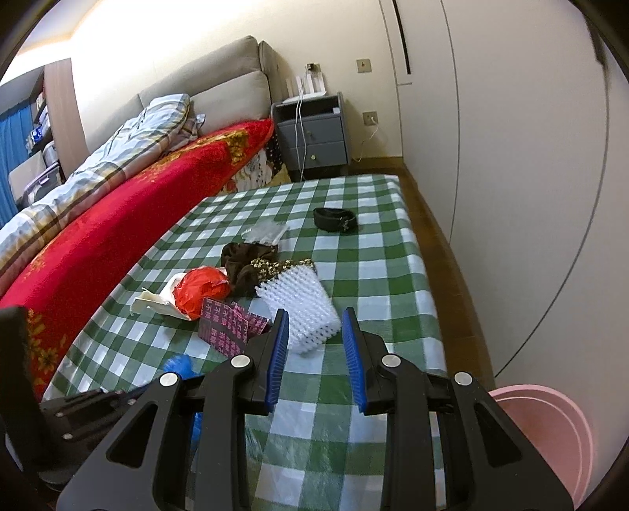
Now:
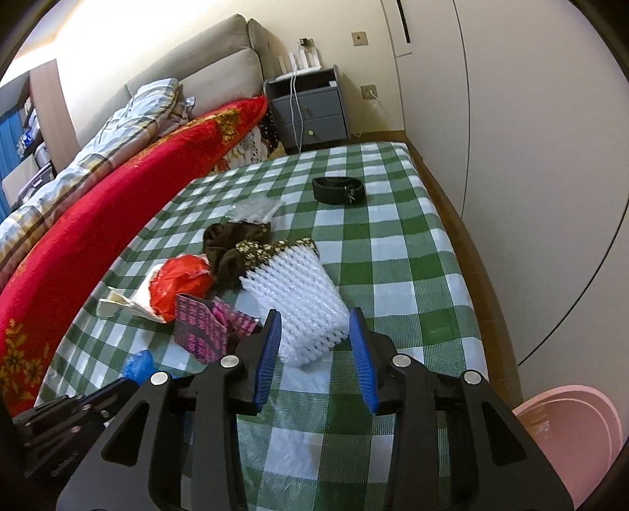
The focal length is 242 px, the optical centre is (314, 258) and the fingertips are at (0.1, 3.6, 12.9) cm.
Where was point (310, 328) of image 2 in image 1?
[309, 324]
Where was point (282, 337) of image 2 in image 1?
[289, 330]
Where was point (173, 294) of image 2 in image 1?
[200, 297]
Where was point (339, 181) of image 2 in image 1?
[335, 212]
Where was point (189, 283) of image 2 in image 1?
[212, 290]
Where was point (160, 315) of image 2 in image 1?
[186, 314]
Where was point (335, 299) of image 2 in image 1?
[328, 305]
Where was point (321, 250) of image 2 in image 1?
[319, 269]
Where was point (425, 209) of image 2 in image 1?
[405, 238]
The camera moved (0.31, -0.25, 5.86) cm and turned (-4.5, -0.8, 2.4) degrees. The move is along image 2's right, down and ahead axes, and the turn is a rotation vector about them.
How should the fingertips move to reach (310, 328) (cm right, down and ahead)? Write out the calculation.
Match in image 1: (309, 324)
Lens distortion: small
Without the rotation = (309, 324) rotated by (4.5, 0.8, -2.4) degrees = (315, 304)
Disparity in y = 304 - 328 = -24 px
Pixels from centre = 304 - 258 = 46 px
Depth = (focal length × move down - pixels from centre × move ahead) / disparity = (242 × (-0.25) - 46 × 5.86) / (-24) = (-60.5 - 269.56) / (-24) = -330.06 / (-24) = 13.8 cm
Right of the camera = (x - centre x) × depth / focal length = (310 - 314) × 13.8 / 242 = -0.2 cm
Down from the camera = (y - centre y) × depth / focal length = (328 - 258) × 13.8 / 242 = 4.0 cm
From the fingertips = (right, down, depth) - fingertips = (-0.2, 4.0, 13.8) - (0.1, 3.6, 12.9) = (-0.3, 0.4, 0.9) cm
Between the fingers? maybe
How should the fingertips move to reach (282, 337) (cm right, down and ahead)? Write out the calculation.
Match in image 1: (289, 330)
Lens distortion: small
Without the rotation = (289, 330) rotated by (4.5, 0.8, -2.4) degrees = (295, 311)
Disparity in y = 311 - 337 = -26 px
Pixels from centre = 311 - 258 = 53 px
Depth = (focal length × move down - pixels from centre × move ahead) / disparity = (242 × (-0.25) - 53 × 5.86) / (-26) = (-60.5 - 310.58) / (-26) = -371.08 / (-26) = 14.3 cm
Right of the camera ≈ -1.9 cm
Down from the camera ≈ 4.9 cm
From the fingertips = (right, down, depth) - fingertips = (-1.9, 4.9, 14.3) - (0.1, 3.6, 12.9) = (-2.0, 1.3, 1.4) cm
Between the fingers? maybe
